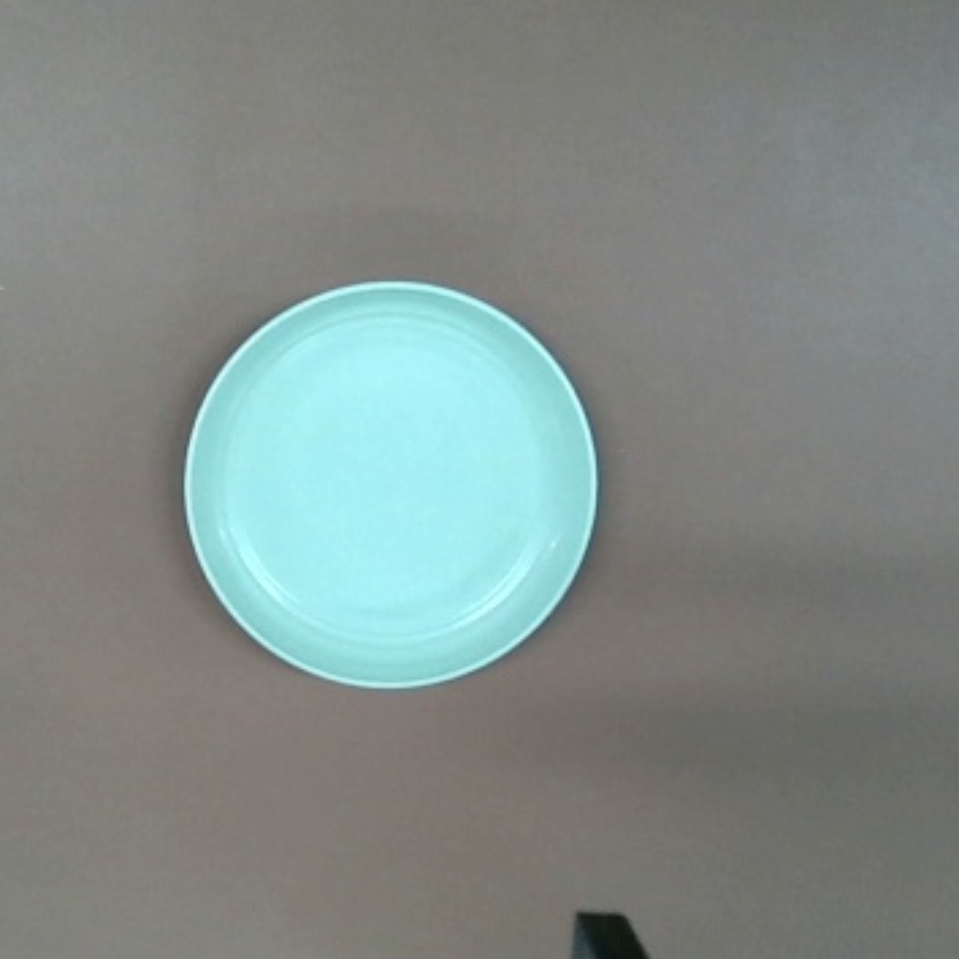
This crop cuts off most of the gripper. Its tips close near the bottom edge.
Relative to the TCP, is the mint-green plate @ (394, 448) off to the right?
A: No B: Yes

B

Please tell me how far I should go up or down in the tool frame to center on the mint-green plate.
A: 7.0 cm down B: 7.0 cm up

B

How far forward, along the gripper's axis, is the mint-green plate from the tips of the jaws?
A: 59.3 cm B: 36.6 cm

B

